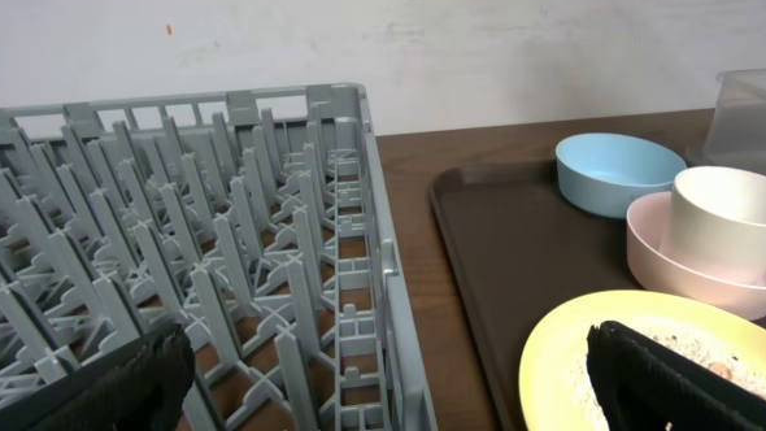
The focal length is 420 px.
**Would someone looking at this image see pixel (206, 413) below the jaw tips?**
yes

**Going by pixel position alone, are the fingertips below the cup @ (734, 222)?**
yes

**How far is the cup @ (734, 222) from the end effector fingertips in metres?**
0.272 m

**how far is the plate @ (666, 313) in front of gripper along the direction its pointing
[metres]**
0.155 m

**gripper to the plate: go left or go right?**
right

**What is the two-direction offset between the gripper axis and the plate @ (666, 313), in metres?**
right by 0.195 m / down by 0.127 m

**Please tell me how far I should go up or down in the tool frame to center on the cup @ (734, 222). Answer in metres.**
down by 0.055 m

